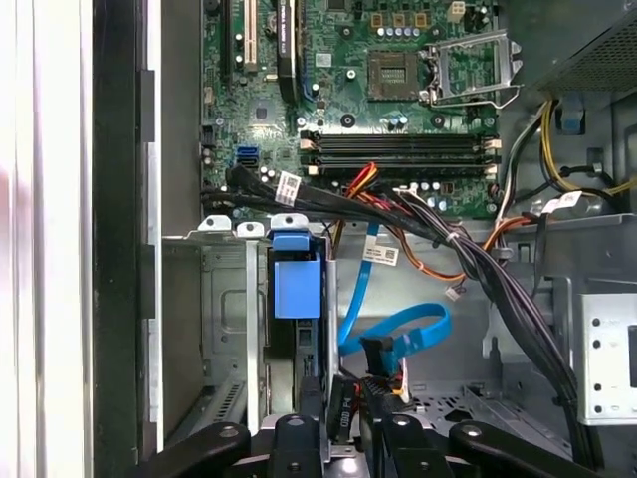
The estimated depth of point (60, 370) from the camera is 33.8 centimetres.
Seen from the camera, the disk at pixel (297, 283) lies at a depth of 18.4 centimetres.
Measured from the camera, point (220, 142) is 32.5 centimetres away.
